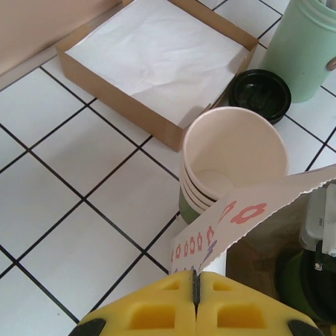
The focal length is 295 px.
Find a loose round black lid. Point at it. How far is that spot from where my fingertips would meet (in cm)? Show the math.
Where the fingertips would meet: pixel (197, 287), depth ≈ 9.4 cm
Loose round black lid: pixel (259, 90), depth ≈ 44.9 cm
Ahead = object depth − fingertip depth = 44.9 − 9.4 = 35.5 cm
Right of the fingertips ≈ 10.0 cm
Down from the fingertips ≈ -17.1 cm
Total distance = √(ahead² + right² + down²) = √(35.5² + 10.0² + (-17.1)²) = 40.7 cm
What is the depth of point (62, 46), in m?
0.388
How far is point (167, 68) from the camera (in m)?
0.418
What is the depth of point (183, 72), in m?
0.420
